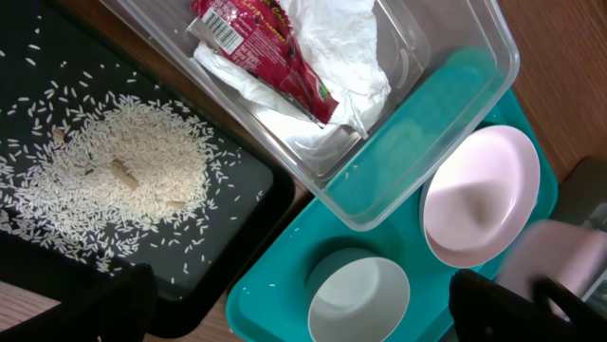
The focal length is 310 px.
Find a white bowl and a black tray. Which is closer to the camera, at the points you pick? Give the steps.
White bowl: at (479, 194), depth ~ 39.5 cm
Black tray: at (41, 271), depth ~ 25.6 cm
Depths: 25.6 < 39.5
Closer to the camera: black tray
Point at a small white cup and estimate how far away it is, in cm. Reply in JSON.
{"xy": [357, 285], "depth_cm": 36.8}
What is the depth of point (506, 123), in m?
0.386
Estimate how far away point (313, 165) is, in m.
0.311
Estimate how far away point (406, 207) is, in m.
0.369
